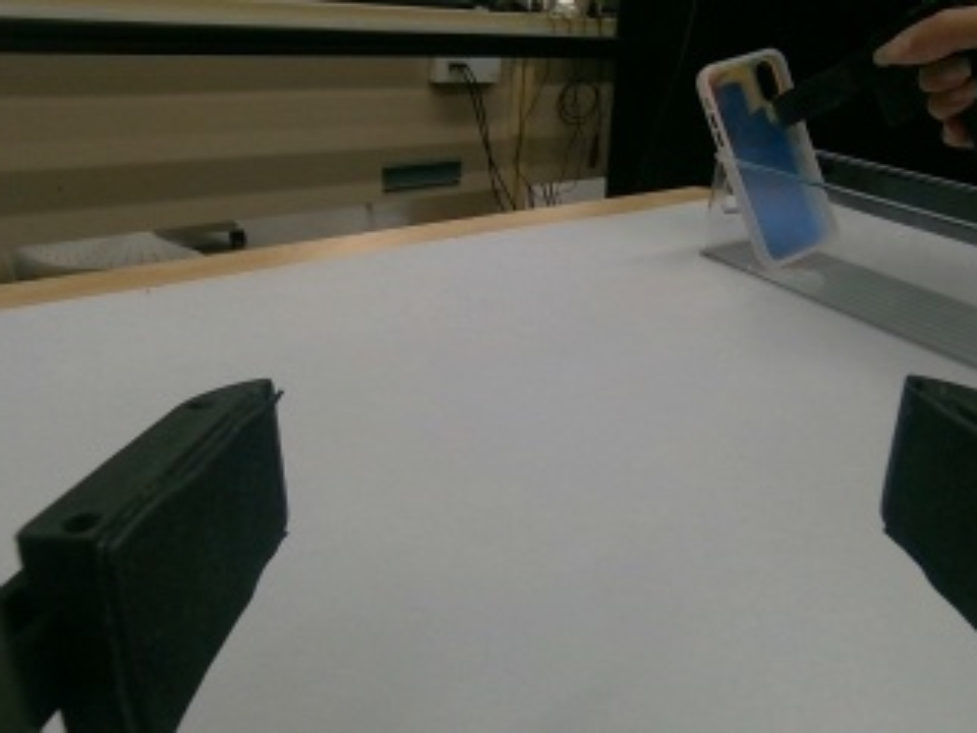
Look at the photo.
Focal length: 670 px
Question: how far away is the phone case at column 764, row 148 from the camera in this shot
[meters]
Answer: 0.465 meters

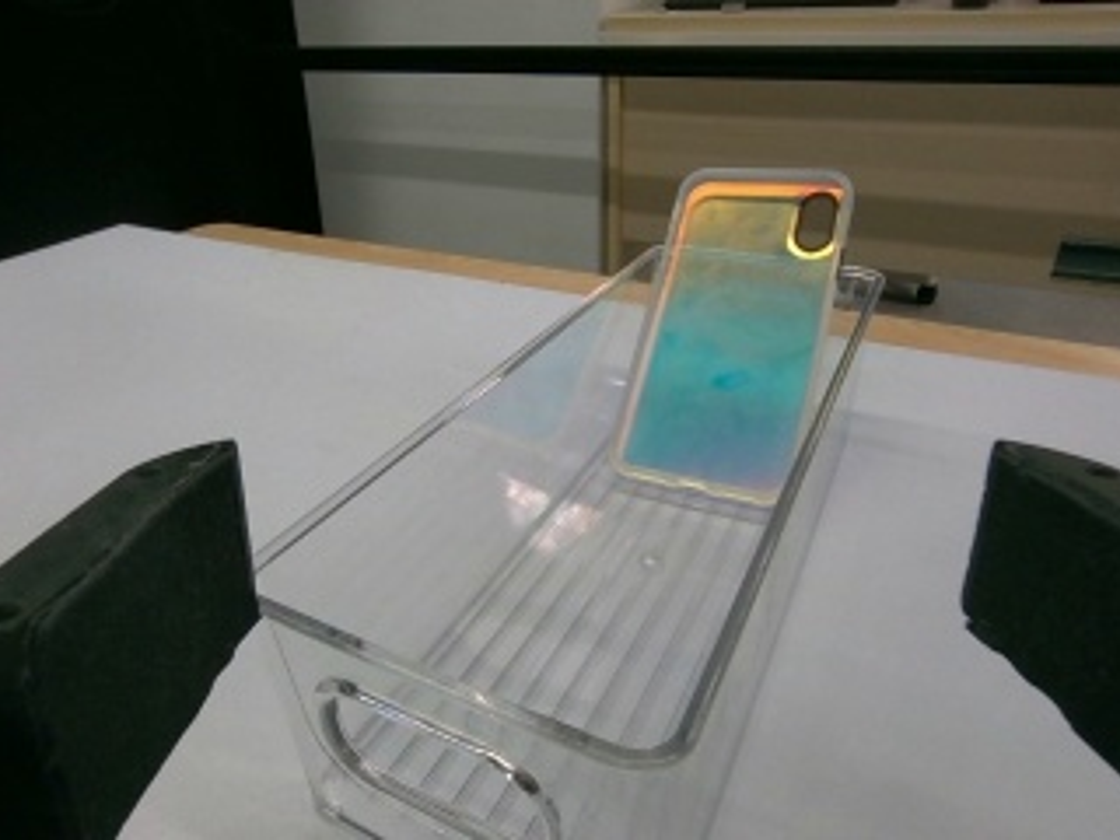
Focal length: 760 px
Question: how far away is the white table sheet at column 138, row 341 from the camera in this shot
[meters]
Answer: 0.457 meters

